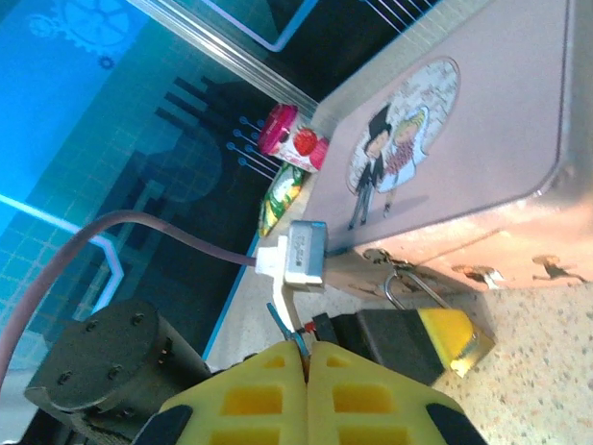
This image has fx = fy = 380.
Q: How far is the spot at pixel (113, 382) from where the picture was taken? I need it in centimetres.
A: The camera is 15.7 centimetres from the spot at pixel (113, 382).
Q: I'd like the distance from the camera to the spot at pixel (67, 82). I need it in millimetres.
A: Maybe 734 millimetres.
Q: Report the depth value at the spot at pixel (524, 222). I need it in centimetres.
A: It's roughly 16.5 centimetres from the lens.
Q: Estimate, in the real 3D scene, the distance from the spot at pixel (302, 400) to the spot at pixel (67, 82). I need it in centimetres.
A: The distance is about 86.0 centimetres.
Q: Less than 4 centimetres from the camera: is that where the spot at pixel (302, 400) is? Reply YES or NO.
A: NO
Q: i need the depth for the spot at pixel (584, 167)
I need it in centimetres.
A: 15.6 centimetres, roughly.
